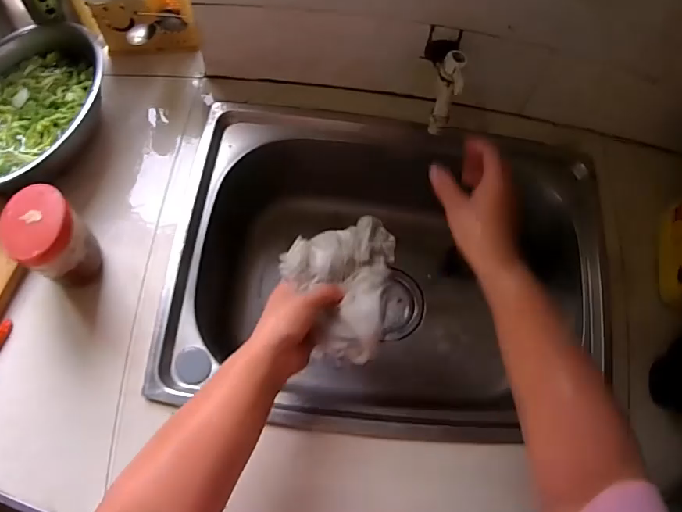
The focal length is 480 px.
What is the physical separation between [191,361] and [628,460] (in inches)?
16.89

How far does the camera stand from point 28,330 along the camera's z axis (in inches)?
18.61

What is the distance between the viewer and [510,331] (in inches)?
13.43

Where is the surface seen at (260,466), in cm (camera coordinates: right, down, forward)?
(-7.9, 21.5, 45.0)

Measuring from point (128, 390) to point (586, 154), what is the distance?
2.217 feet

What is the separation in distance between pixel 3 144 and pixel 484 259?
585 millimetres

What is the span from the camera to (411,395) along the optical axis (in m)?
0.635

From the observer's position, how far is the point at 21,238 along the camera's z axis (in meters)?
0.384

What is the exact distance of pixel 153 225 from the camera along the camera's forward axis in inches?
20.97

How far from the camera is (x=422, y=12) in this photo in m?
0.479

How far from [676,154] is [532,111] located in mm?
319

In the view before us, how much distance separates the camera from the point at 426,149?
67.7 centimetres

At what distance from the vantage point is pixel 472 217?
1.263ft

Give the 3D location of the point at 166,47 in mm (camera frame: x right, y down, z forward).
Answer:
(-249, -301, 613)

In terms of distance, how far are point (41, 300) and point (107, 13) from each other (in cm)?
39.2

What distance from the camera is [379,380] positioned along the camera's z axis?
0.654m

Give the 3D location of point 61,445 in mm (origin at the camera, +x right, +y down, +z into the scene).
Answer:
(-302, 212, 431)

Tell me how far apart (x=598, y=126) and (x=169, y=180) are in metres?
0.606
